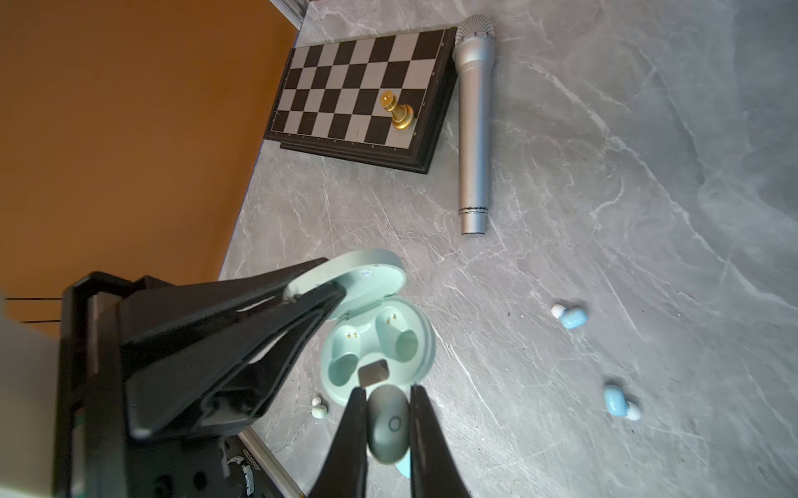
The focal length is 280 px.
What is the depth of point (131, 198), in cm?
47.0
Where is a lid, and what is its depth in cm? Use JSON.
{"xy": [370, 272], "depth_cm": 11.8}
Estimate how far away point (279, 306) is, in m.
0.113
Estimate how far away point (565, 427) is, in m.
0.249
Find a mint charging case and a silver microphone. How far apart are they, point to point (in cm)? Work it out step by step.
Mint charging case: pixel (378, 350), depth: about 12.8 cm
Silver microphone: pixel (475, 45), depth: about 30.7 cm
Difference across the image: about 26.7 cm
Depth difference = 30.7 - 12.8 = 17.9 cm
Total distance = sqrt(difference across the image^2 + depth difference^2) = sqrt(26.7^2 + 17.9^2) = 32.1 cm
